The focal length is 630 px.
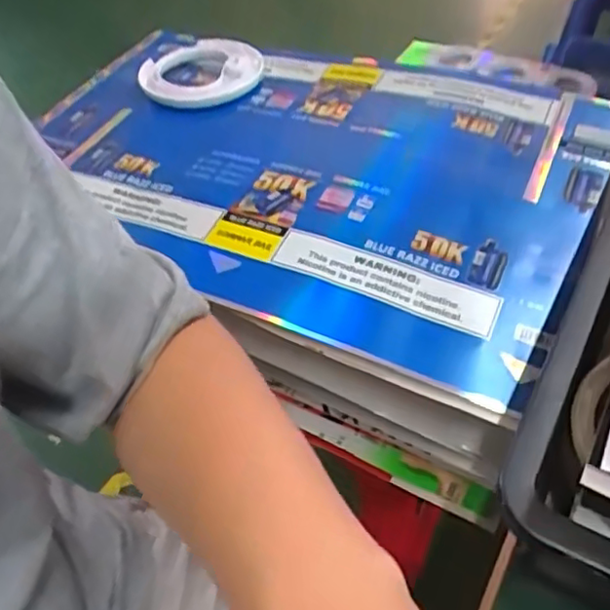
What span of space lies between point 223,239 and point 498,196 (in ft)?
0.786

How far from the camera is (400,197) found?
0.542m

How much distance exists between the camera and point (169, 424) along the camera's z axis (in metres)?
0.322

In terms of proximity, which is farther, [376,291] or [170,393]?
[376,291]

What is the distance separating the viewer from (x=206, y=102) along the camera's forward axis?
0.639 metres

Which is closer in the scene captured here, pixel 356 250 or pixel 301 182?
pixel 356 250

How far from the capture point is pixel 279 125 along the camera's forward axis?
635 millimetres

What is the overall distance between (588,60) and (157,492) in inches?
63.82

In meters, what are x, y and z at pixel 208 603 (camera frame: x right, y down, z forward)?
(-0.069, 0.213, 0.448)

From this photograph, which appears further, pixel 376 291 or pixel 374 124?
pixel 374 124

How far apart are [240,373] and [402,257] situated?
0.699 feet

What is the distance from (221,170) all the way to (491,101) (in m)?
0.276

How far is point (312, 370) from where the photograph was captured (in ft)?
1.605

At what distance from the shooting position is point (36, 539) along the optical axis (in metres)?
0.331

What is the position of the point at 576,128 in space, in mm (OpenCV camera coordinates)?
(254, -166, 588)

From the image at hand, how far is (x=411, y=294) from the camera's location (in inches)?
18.78

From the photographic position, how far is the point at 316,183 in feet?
1.807

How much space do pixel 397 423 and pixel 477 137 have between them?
0.283 metres

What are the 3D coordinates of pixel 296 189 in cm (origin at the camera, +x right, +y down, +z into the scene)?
(-0.7, -10.1, 54.8)

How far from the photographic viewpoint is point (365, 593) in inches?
8.23

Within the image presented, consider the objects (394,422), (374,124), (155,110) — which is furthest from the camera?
(155,110)

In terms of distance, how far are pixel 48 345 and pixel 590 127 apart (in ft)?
1.719

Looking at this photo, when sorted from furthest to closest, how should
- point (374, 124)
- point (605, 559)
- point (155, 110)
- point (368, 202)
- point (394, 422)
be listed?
point (155, 110) → point (374, 124) → point (368, 202) → point (394, 422) → point (605, 559)
